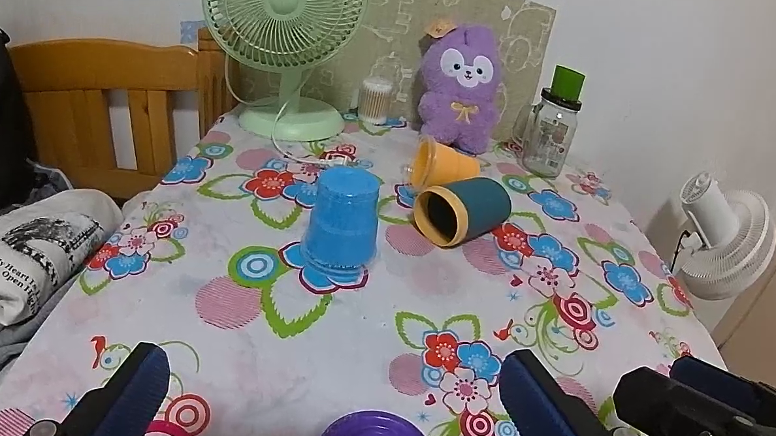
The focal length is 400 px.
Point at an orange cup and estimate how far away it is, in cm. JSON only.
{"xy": [437, 163], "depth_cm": 45.7}
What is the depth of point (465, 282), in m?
0.371
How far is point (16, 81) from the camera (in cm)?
65.2
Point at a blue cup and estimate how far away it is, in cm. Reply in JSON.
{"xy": [339, 239], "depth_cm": 34.4}
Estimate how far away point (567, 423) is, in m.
0.071
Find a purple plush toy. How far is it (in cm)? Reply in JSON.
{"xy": [459, 66], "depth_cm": 59.2}
